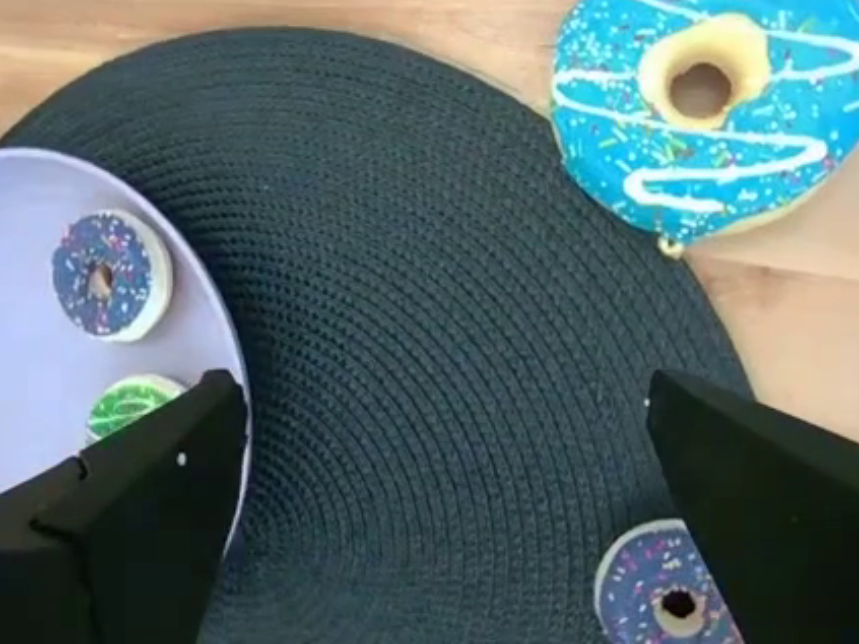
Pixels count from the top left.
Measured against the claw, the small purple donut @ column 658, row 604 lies right.
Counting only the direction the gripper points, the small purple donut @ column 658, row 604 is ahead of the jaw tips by 55 mm.
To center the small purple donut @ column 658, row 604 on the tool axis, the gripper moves 72 mm right and 105 mm down.
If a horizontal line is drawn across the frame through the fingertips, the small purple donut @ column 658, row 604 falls below it.
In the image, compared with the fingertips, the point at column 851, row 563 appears lower.
